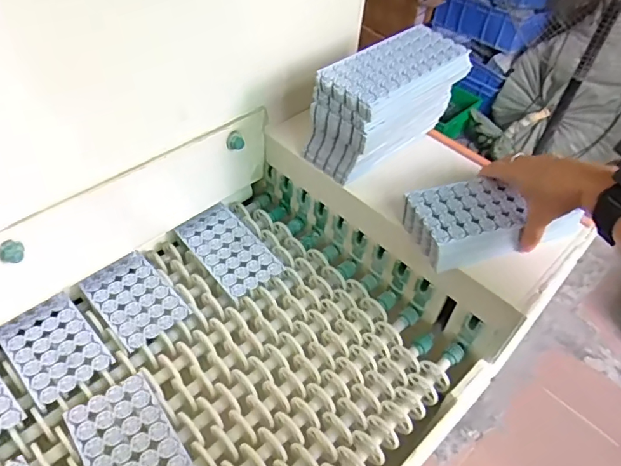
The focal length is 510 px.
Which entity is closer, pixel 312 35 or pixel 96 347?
pixel 96 347

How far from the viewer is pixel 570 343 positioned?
1.745m

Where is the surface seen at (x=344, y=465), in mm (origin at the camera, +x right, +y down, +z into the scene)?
(35, 243, 527)

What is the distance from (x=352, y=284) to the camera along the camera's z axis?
0.675 m

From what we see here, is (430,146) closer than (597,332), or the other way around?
(430,146)

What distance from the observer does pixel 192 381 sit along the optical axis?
1.870ft

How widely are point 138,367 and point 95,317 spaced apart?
0.090m

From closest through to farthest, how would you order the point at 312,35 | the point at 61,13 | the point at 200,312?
the point at 61,13, the point at 200,312, the point at 312,35

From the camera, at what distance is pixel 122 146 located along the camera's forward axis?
23.03 inches

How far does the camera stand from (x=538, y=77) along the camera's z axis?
7.205ft

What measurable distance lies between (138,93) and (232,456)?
0.405 m

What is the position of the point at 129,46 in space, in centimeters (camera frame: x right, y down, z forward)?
(-19.8, -20.5, 55.5)

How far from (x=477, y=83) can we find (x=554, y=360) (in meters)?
1.395

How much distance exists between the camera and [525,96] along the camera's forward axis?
218.4 cm

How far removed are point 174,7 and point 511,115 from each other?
78.47 inches

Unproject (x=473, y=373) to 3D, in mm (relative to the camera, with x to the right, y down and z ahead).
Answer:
(189, 163, 587)

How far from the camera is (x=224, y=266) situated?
65.8 cm

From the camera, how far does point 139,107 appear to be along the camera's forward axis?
0.577m

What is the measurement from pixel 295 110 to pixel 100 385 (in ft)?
1.448

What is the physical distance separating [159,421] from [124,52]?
396 millimetres

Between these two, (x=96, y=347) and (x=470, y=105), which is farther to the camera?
(x=470, y=105)

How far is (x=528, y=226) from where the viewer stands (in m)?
0.579

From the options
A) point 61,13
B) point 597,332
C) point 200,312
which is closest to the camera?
point 61,13
